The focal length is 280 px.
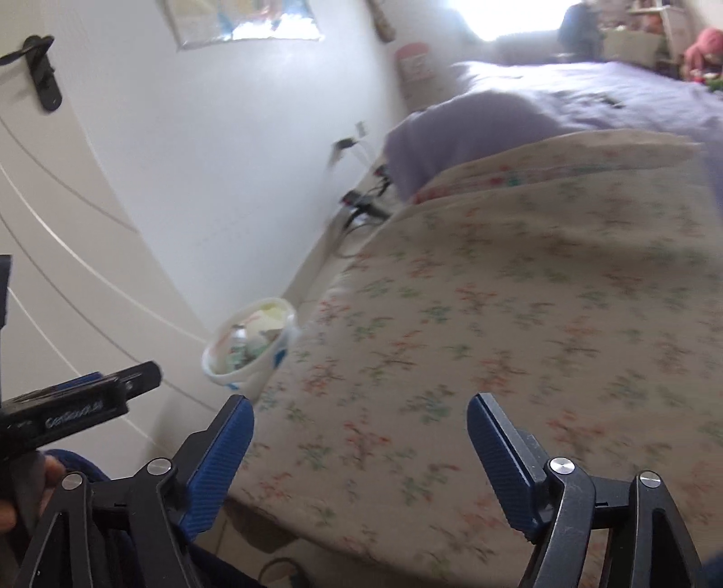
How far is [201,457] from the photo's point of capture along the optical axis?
0.217 ft

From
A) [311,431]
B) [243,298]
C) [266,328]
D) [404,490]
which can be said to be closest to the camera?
[404,490]

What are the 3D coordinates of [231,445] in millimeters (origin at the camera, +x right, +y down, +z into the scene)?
(-44, 48, 82)

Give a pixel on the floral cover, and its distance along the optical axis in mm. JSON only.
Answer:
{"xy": [520, 317], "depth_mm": 330}

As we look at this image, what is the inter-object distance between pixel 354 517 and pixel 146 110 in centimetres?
95.8

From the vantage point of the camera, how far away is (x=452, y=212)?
1.316 ft

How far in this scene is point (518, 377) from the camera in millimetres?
277

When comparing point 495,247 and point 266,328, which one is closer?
point 495,247

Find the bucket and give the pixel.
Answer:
[249, 348]

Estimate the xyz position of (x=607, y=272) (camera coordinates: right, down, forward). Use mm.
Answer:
(346, -43, 296)

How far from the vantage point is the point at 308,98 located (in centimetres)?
116.6

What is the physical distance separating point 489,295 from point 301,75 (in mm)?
1447

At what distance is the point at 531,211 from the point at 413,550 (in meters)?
0.42

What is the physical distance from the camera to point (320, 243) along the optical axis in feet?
3.94

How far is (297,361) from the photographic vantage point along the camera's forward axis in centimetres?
41.6

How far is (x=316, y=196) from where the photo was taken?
1.20 m

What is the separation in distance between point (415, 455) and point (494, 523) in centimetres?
10.9

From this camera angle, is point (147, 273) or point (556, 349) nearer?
point (556, 349)

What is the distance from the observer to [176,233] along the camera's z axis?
61.5cm
